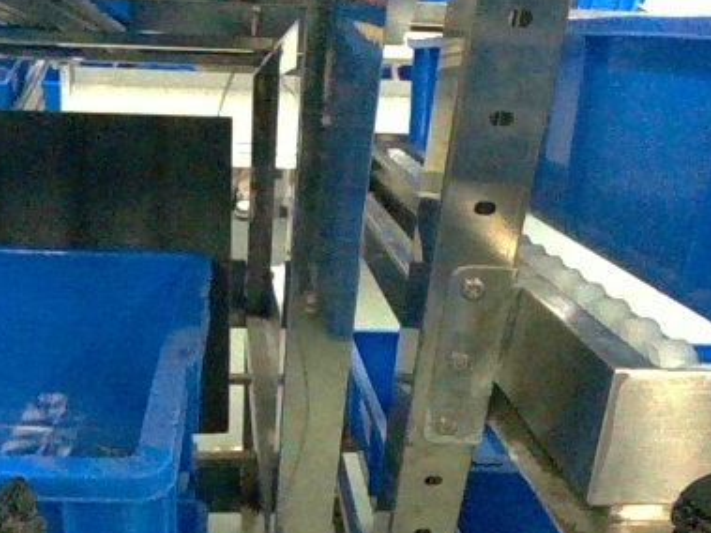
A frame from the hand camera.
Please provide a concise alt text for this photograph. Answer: Blue plastic bins sit among metal posts and a roller track on a rack.
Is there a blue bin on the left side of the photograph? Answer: Yes, there is.
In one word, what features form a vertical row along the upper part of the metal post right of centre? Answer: Holes
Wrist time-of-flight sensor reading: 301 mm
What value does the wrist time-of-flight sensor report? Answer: It reports 301 mm.
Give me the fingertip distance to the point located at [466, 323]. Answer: The separation between the fingertips and the point located at [466, 323] measures 14.3 inches.
